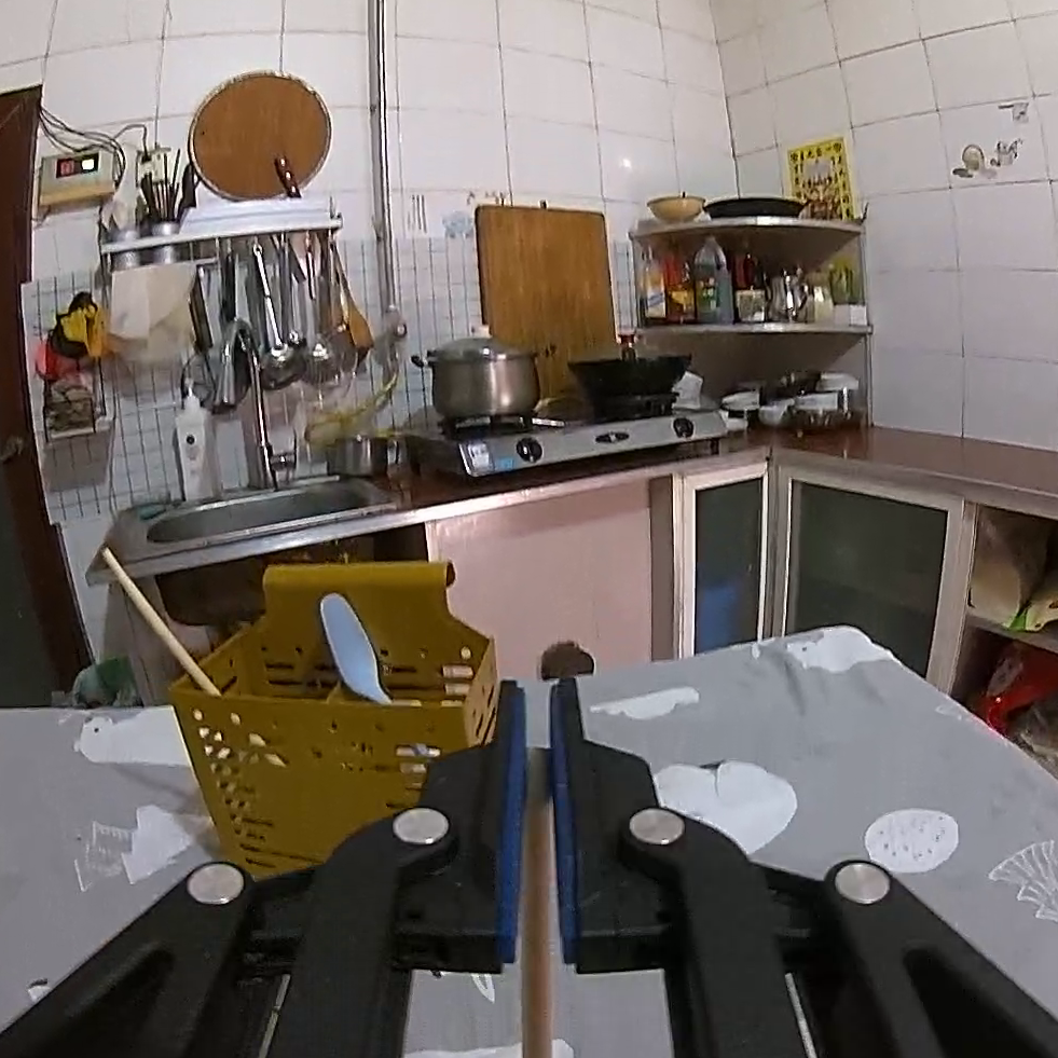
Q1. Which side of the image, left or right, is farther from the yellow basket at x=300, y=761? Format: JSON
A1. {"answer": "right"}

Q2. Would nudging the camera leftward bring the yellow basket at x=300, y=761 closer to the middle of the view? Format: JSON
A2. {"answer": "yes"}

